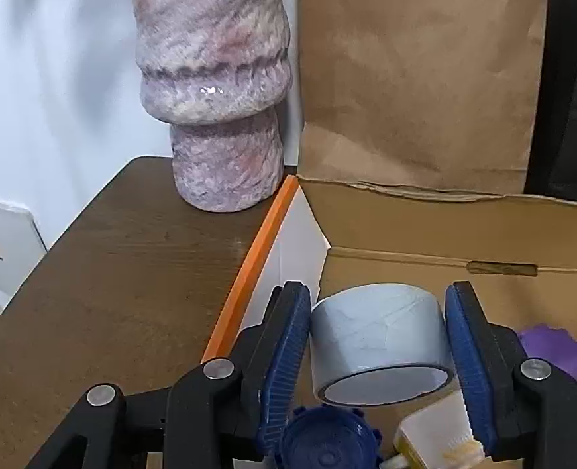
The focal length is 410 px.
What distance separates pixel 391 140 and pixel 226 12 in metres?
0.169

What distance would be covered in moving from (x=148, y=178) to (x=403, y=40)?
296mm

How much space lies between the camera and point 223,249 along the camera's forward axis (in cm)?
33.2

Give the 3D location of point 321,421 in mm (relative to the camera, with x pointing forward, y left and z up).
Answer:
(195, -13, -97)

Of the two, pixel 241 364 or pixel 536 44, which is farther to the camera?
pixel 536 44

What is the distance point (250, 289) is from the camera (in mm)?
206

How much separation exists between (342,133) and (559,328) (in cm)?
23.9

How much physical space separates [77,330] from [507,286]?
0.322 meters

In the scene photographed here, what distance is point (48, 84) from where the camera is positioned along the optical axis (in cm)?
47.0

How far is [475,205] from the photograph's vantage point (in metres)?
0.257

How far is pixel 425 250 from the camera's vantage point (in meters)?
0.292

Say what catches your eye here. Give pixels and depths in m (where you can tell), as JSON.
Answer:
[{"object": "purple lid", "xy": [555, 352]}, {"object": "brown paper bag", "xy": [419, 44], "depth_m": 0.272}, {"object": "cardboard box", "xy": [512, 223], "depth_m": 0.257}, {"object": "blue ridged cap", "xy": [328, 455], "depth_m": 0.183}, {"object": "wooden table", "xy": [101, 283], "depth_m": 0.309}, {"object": "pink marbled vase", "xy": [210, 77], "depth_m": 0.277}]

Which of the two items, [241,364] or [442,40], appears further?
[442,40]

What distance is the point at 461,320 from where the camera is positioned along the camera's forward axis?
0.089 m

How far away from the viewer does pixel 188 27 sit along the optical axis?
251 mm

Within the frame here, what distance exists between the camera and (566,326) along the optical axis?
232 millimetres

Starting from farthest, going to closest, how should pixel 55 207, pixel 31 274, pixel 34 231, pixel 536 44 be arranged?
pixel 34 231
pixel 55 207
pixel 31 274
pixel 536 44

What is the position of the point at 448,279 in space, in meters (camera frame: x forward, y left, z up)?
(0.283, -0.116, -0.035)
